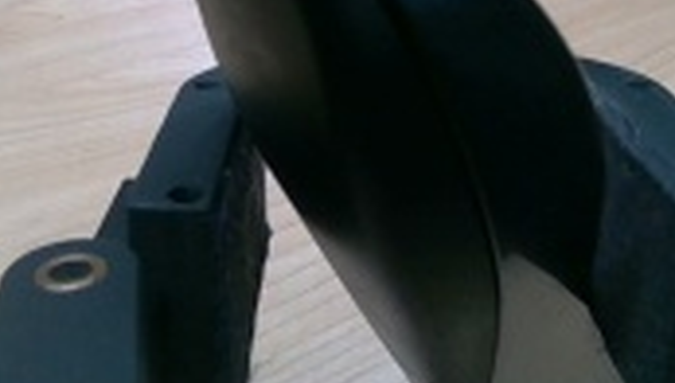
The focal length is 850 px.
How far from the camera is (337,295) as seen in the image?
1.005ft

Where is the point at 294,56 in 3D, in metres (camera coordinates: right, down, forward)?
(-0.004, -0.012, 0.073)

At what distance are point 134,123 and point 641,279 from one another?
0.295 m

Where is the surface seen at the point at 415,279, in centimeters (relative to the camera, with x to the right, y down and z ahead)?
(0.7, 0.8, 7.9)

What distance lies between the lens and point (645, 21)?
43.9cm

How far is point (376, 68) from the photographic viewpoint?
6.8cm

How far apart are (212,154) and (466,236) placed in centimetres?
2.7

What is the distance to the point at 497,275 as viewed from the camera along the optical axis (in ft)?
0.253

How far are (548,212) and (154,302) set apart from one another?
36 mm

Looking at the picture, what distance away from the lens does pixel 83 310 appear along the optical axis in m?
0.067

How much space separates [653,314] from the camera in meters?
0.081

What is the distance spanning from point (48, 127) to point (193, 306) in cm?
29.1

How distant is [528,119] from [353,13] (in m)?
0.018

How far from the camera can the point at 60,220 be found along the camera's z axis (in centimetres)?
31.6

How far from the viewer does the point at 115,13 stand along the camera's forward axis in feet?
1.315

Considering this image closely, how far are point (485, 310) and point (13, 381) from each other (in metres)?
0.041

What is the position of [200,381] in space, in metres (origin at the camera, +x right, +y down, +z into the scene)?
(-0.013, 0.017, 0.081)

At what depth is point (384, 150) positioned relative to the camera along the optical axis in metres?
0.071
